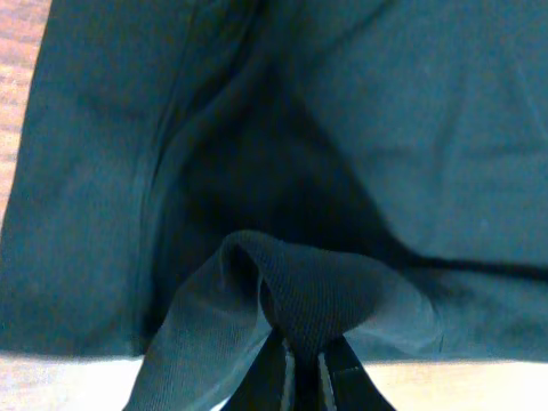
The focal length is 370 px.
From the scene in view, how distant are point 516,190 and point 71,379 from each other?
292mm

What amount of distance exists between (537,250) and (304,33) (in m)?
0.213

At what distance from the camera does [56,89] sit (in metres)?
0.196

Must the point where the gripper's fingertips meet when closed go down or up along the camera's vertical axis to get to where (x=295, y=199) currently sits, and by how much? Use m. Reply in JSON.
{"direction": "up", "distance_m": 0.038}

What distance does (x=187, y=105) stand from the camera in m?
0.209

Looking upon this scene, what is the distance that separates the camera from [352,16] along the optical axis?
224 mm

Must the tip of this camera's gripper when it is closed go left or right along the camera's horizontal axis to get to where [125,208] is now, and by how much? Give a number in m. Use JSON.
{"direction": "left", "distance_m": 0.085}

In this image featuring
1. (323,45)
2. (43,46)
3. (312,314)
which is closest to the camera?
(312,314)

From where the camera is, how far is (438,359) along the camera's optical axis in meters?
0.236

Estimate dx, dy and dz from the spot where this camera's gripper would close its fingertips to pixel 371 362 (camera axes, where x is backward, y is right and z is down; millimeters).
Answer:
(-134, 54, 65)

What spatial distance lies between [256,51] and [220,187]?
0.269 ft

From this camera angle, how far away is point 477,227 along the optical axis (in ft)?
0.773

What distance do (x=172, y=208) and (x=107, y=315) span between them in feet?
0.204

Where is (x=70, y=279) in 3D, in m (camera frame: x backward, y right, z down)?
(-0.192, -0.101, 0.037)

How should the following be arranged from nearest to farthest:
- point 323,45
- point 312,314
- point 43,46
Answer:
1. point 312,314
2. point 43,46
3. point 323,45

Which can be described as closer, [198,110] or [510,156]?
[198,110]

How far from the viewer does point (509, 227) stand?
239mm

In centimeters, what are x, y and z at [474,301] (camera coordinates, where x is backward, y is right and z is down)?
(-22.7, 12.9, 6.2)

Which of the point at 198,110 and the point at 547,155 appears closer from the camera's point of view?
the point at 198,110

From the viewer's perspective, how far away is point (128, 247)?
198mm

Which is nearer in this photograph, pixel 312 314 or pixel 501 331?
pixel 312 314

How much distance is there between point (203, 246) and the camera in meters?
0.204

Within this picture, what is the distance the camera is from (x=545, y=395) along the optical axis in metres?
0.253

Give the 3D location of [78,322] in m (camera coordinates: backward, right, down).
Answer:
(-0.191, -0.096, 0.058)

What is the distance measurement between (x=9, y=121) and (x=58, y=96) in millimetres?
27

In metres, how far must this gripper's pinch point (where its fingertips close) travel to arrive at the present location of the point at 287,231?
0.117
